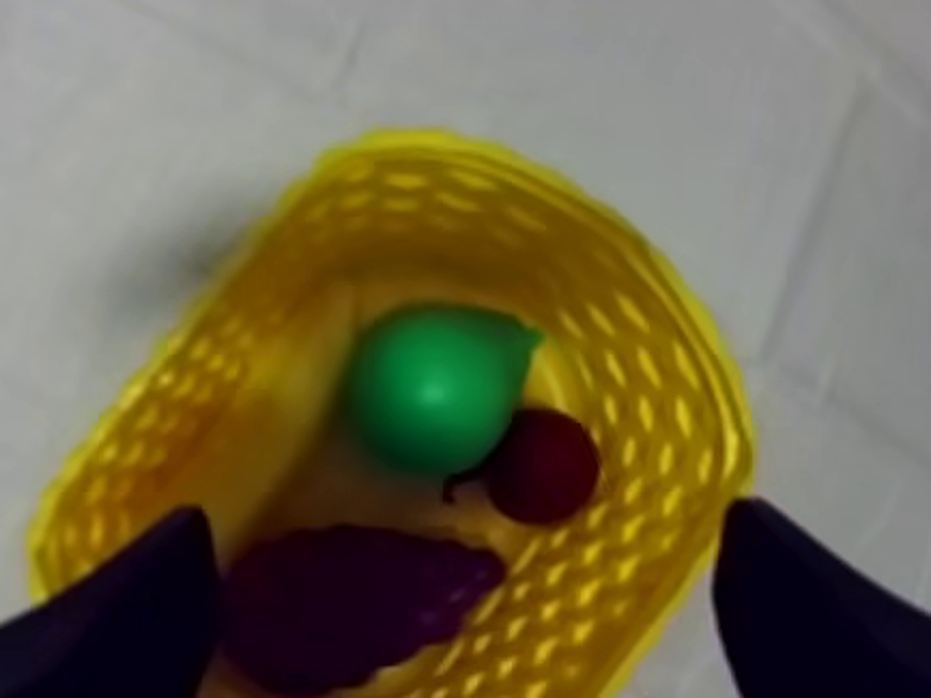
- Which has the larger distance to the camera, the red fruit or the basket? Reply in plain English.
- The red fruit, it's more distant.
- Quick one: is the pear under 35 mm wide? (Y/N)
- N.
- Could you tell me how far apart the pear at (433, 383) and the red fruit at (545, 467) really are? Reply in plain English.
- Roughly 60 mm in a straight line.
